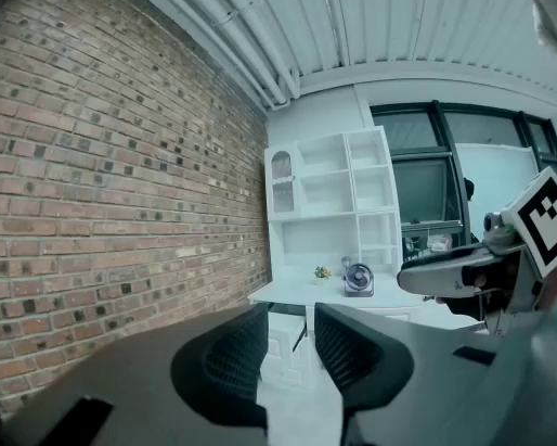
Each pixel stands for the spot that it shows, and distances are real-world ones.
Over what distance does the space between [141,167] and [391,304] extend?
133.6 centimetres

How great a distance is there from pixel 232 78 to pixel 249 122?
1.445 feet

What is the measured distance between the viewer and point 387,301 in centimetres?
71.1

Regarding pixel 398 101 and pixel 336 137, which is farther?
pixel 398 101

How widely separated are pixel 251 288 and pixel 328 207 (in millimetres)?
944

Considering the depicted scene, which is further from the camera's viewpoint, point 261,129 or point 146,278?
point 261,129

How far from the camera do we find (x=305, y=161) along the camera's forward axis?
4.845 feet

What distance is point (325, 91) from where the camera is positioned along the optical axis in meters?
1.52

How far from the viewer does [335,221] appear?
4.747 ft

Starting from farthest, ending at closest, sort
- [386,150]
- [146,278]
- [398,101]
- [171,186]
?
[398,101], [386,150], [171,186], [146,278]

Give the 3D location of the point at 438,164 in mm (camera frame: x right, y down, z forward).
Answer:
(1776, -661, 1306)

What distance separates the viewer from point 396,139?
4.939 ft

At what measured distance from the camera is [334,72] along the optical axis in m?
1.35

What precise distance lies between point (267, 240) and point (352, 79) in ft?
6.27

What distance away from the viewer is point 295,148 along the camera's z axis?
128.0cm

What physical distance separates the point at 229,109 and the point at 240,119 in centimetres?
14.9

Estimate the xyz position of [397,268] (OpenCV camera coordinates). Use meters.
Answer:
(0.852, 0.334, 0.996)

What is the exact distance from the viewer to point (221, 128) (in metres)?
1.08

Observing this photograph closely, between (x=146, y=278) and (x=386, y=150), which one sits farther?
(x=386, y=150)

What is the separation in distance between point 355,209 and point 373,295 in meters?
0.58

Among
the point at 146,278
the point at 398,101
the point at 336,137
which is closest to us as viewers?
the point at 146,278

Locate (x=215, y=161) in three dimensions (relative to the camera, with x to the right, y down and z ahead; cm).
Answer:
(-42.2, -40.7, 101.9)

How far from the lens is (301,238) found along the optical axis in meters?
1.58
